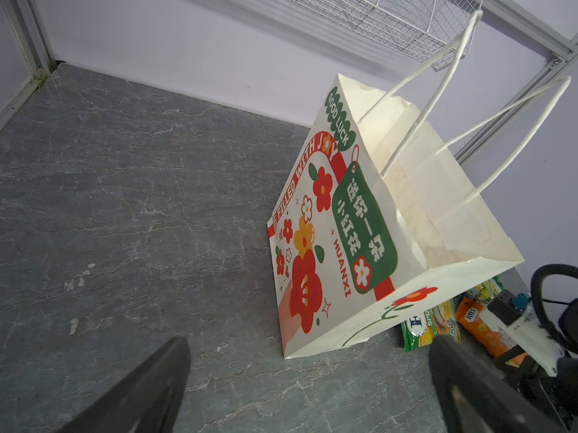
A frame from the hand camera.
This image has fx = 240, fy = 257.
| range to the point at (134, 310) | 320 millimeters. |
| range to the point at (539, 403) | 268 millimeters. |
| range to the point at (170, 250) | 373 millimeters. |
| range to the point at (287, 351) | 323 millimeters. |
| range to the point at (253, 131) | 591 millimeters. |
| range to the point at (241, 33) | 528 millimeters. |
